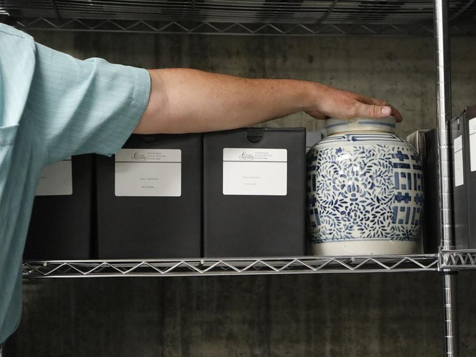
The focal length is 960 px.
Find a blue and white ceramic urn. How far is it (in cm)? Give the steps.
Position in the image: (364, 190)
Endpoints: (360, 119), (366, 254)
Span in the image = sqrt((366 - 360)**2 + (254 - 119)**2) = 135 px
True span ~ 21.4 cm
Distance = focal length * true span / span in the image = 960 * 21.4 / 135 = 152.2 cm
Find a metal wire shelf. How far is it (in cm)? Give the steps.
Position in the image: (225, 267)
Endpoints: (22, 270), (434, 263)
Span in the image = sqrt((434 - 22)**2 + (270 - 263)**2) = 412 px
True span ~ 64.2 cm
Distance = focal length * true span / span in the image = 960 * 64.2 / 412 = 149.6 cm
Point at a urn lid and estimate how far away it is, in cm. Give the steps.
Position in the image: (360, 125)
Endpoints: (326, 126), (396, 124)
Span in the image = sqrt((396 - 326)**2 + (126 - 124)**2) = 70 px
True span ~ 11.4 cm
Distance = focal length * true span / span in the image = 960 * 11.4 / 70 = 156.3 cm
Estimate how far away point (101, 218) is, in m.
1.49
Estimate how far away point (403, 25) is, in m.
1.98
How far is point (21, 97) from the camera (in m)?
1.31
